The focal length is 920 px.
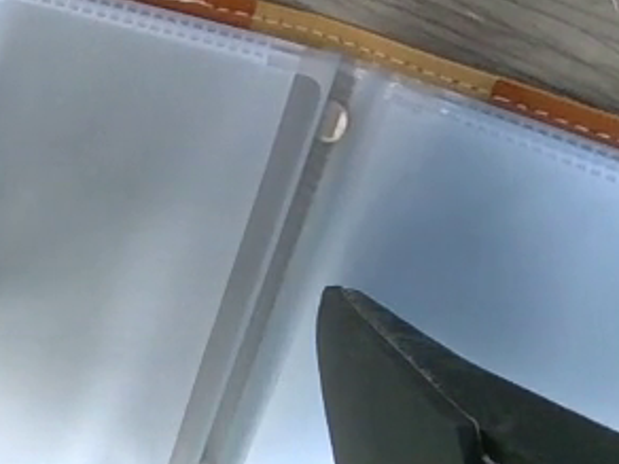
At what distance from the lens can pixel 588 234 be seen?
143mm

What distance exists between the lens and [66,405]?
0.15 m

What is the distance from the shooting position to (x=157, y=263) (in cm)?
14.9

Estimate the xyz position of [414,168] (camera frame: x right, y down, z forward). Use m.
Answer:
(0.015, -0.010, 0.147)

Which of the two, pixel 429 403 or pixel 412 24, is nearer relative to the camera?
pixel 429 403

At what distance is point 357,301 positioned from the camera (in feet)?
0.45

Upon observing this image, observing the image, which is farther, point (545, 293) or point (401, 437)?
point (545, 293)

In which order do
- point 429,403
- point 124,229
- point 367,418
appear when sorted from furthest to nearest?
point 124,229, point 367,418, point 429,403

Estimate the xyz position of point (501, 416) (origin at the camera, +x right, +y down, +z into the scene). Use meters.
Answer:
(0.018, 0.018, 0.095)

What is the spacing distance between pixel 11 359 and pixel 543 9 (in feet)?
0.34

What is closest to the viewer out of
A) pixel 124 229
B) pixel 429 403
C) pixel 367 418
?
pixel 429 403

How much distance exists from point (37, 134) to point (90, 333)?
36mm

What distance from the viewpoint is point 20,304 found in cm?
14.6

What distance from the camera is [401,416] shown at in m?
0.11

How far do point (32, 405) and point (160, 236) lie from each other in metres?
0.04

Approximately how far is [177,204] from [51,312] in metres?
0.03

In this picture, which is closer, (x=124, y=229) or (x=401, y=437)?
(x=401, y=437)

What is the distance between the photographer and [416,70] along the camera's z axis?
147 mm

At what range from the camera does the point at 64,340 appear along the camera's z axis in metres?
0.15

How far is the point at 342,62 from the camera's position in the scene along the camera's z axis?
0.479 ft

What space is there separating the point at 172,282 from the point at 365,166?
3.6 cm

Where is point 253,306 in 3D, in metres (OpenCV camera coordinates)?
(-0.010, 0.012, 0.156)
